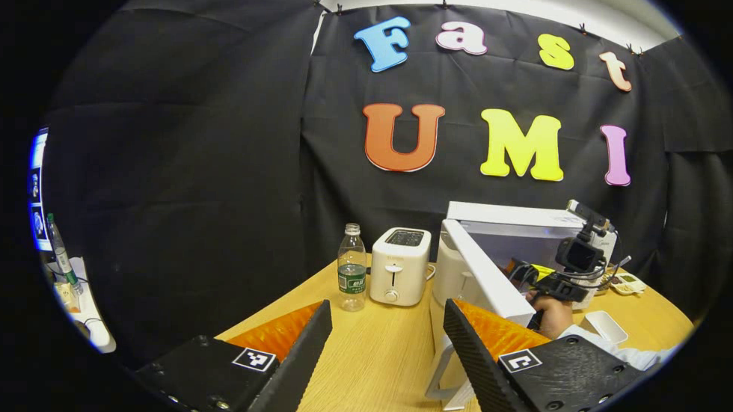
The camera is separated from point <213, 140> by 0.616 metres.
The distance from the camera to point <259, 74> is 0.666 metres.
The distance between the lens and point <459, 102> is 0.767 metres.
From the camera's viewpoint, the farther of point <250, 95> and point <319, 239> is point <319, 239>.
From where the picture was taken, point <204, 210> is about 0.630 metres away.
